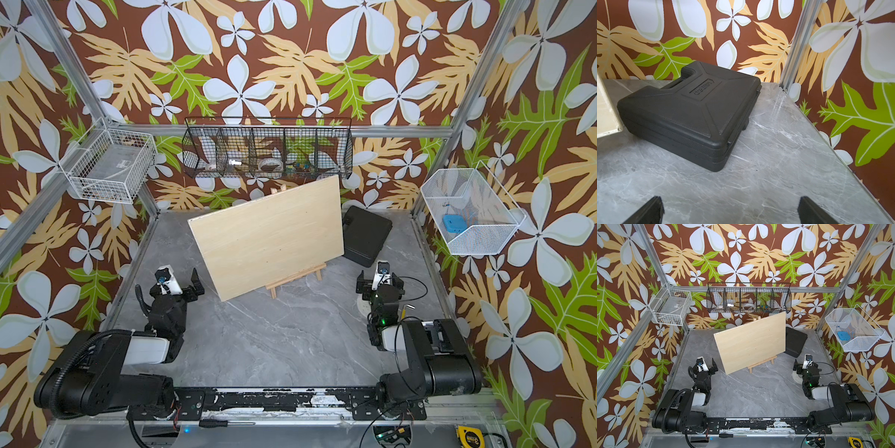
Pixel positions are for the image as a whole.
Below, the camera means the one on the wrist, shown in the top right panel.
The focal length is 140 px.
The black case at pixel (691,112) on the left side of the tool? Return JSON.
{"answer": true}
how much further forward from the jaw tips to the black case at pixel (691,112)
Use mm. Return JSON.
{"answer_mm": 137}
